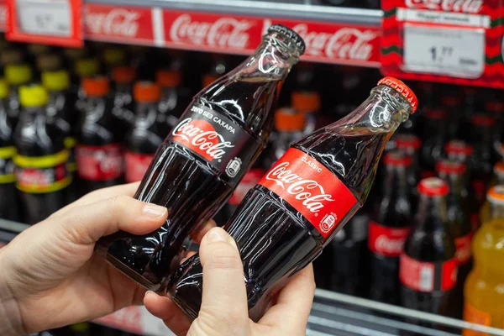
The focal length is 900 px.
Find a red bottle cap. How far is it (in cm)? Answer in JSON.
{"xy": [401, 91], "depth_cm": 61.0}
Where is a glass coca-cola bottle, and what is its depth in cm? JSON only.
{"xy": [207, 158], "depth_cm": 62.8}
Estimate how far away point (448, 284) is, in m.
0.810
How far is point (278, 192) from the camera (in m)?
0.602
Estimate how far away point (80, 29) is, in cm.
82.6
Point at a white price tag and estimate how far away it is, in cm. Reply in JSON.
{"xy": [444, 50], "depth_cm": 68.6}
